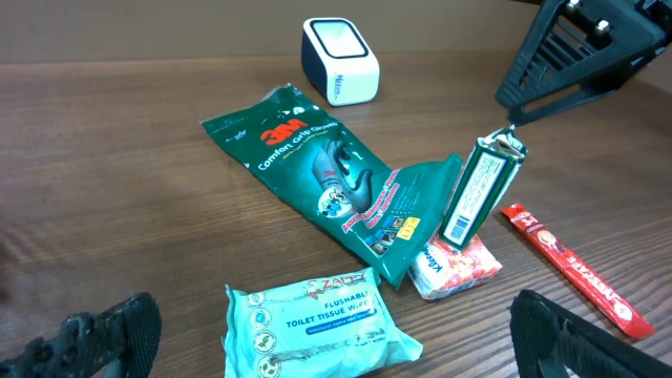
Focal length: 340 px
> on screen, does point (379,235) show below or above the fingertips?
above
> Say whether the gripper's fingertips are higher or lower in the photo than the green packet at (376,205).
lower
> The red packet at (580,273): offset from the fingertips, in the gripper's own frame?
right 227 mm, down 136 mm, forward 177 mm
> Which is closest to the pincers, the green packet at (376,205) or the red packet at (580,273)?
the green packet
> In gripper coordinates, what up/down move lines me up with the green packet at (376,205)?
down 85 mm
